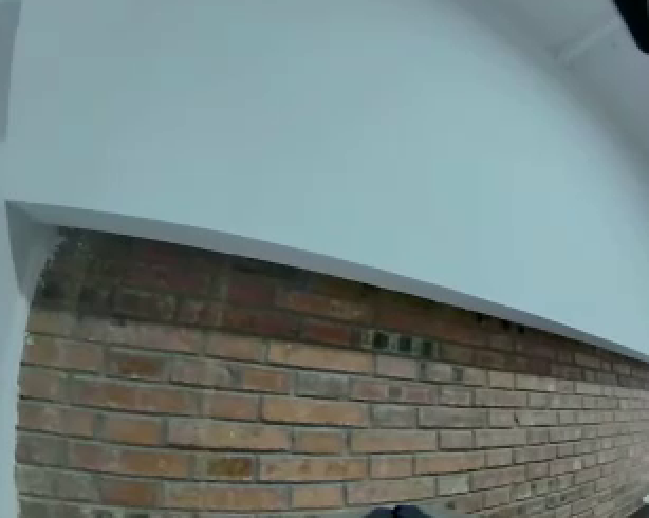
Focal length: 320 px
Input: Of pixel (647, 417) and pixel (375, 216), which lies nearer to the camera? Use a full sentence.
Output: In the depth comparison of pixel (647, 417) and pixel (375, 216), the closer one is pixel (375, 216).
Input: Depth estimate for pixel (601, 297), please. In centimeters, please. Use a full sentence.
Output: The distance from the camera to pixel (601, 297) is 89.0 centimetres.
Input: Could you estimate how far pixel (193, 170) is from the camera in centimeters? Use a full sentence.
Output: The camera depth at pixel (193, 170) is 58.0 centimetres.
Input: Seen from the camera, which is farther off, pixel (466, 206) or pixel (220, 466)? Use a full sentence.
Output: In this photo, of pixel (466, 206) and pixel (220, 466), the more distant one is pixel (466, 206).
